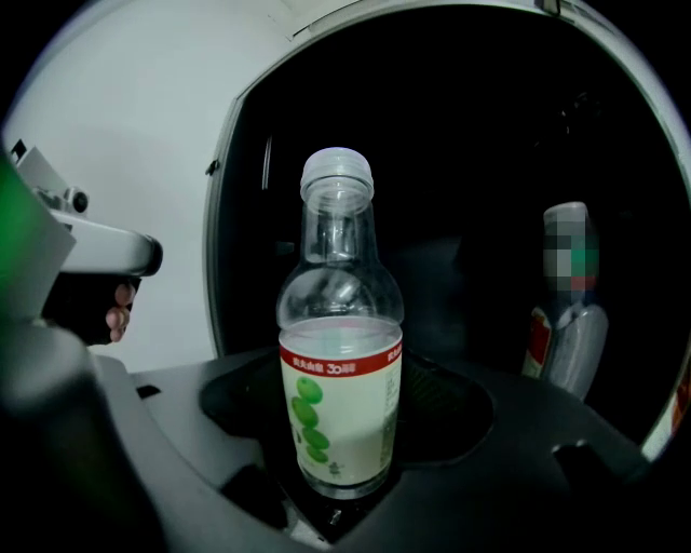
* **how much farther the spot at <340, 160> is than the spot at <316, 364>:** 2.0 cm
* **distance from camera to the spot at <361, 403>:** 5.8 cm
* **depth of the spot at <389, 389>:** 6.4 cm
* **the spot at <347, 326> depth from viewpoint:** 6.4 cm
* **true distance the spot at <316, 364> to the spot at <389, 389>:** 3.6 cm
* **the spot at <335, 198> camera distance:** 8.0 cm
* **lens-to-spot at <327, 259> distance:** 7.5 cm
